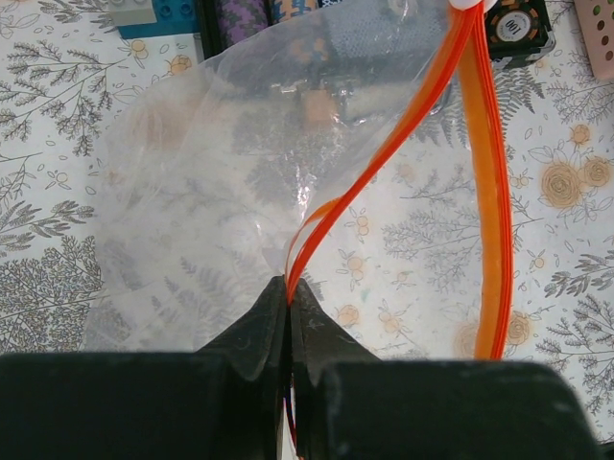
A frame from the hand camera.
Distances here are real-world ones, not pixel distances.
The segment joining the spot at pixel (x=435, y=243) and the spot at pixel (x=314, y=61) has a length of 18.4 centimeters.
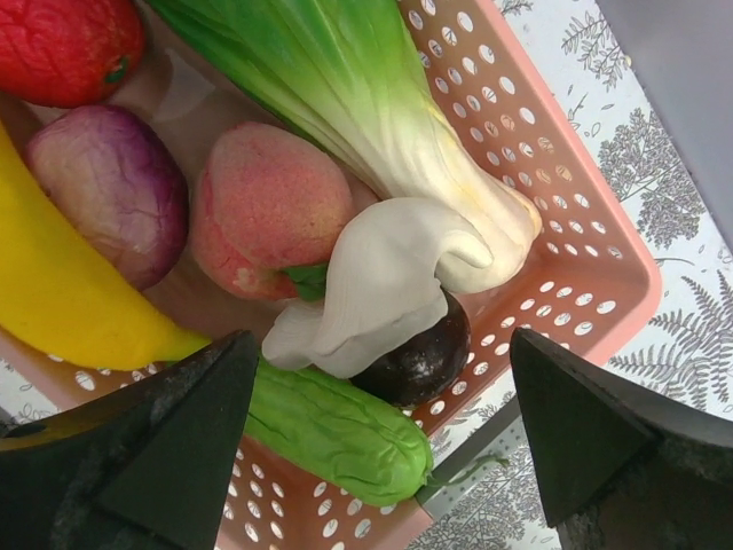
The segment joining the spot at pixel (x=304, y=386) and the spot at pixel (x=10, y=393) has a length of 14.9 centimeters.
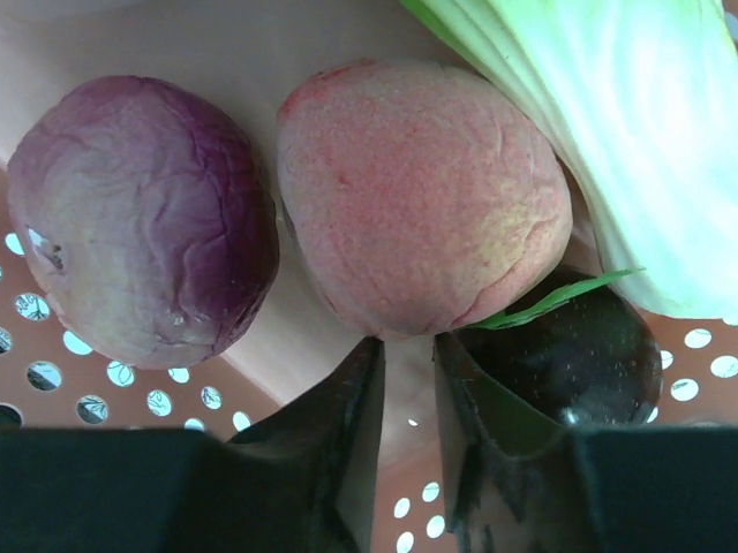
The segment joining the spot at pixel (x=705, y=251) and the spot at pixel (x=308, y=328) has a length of 13.2 centimeters.
